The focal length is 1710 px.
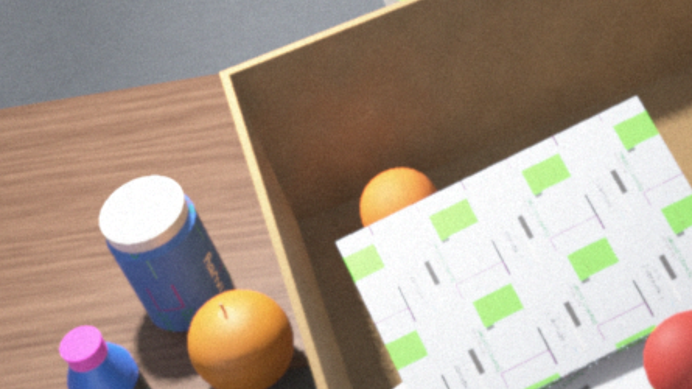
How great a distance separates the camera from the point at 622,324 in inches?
45.01

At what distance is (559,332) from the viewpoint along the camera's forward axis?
1150mm

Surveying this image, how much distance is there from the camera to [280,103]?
4.240 feet

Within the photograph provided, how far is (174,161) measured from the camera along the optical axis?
1474 mm

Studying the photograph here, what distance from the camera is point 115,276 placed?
1401mm

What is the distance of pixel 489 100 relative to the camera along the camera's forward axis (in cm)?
134.1

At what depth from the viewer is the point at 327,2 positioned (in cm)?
276.0
